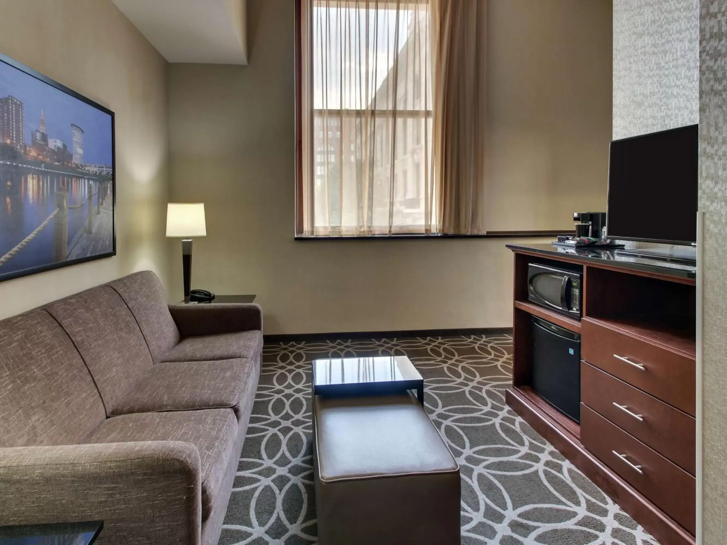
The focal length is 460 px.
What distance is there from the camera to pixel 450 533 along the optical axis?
1.46m

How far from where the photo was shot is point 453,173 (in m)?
4.18

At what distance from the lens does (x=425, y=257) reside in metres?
4.33

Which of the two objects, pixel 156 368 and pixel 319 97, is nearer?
pixel 156 368

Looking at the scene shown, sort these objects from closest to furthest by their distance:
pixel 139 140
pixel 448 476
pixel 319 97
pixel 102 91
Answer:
pixel 448 476
pixel 102 91
pixel 139 140
pixel 319 97

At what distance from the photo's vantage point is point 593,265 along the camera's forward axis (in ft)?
6.65

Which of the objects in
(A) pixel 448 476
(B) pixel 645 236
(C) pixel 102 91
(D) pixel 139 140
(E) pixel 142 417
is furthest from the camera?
(D) pixel 139 140

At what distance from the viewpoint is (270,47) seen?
3.99 meters

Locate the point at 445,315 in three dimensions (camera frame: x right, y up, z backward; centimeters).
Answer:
(78, -41, -443)

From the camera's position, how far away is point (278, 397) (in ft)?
9.59

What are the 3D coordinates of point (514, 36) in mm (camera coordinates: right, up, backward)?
(1406, 2200, -4327)

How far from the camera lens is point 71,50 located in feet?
7.40

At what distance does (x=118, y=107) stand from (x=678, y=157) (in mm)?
3053

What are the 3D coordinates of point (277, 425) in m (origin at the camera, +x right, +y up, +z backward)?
(-0.48, -0.85, -2.53)

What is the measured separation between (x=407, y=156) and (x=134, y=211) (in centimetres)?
231

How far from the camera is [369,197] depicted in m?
4.12

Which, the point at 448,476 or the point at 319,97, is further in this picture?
the point at 319,97

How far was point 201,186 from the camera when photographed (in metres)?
4.00

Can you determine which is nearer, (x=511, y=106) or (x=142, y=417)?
(x=142, y=417)

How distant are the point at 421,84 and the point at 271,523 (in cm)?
367

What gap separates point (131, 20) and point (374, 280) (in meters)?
2.74

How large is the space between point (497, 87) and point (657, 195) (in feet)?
8.84

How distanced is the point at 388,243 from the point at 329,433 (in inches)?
107
